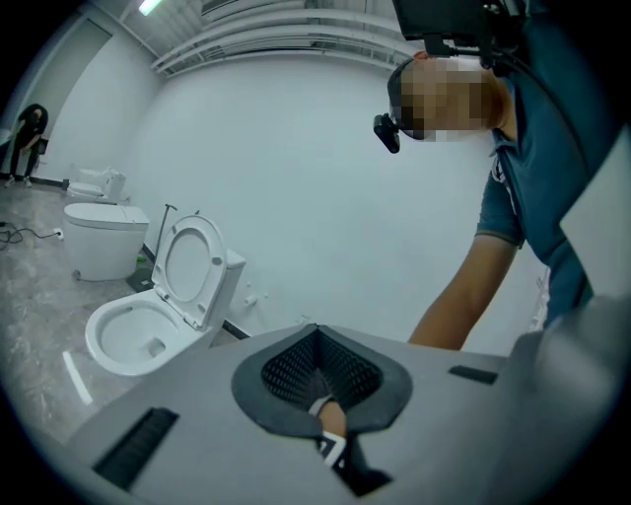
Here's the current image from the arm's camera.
Which one's further back, the point at column 206, row 147 or the point at column 425, row 252? point at column 206, row 147
How long would a straight line from the point at column 245, row 191 to the point at column 425, row 252 be, in cm? Leave out the unit. 124.0
So how far away from us is the point at column 449, row 249 in this picture, in cm? Leave out the unit. 79.1
i need the depth for the point at column 245, row 191
Answer in cm. Leave out the unit. 92.4
Is the point at column 309, row 186 out past 220 cm from the camera? nope
How far does the camera sit from the point at column 336, row 171, in cm? Leave out the unit. 85.4
How far off is the point at column 271, row 283 from whoever took this picture, in cm? Leave out the unit. 92.4
distance from the point at column 309, row 186 to the point at column 449, row 249, in cm? Leave out the unit. 100.5
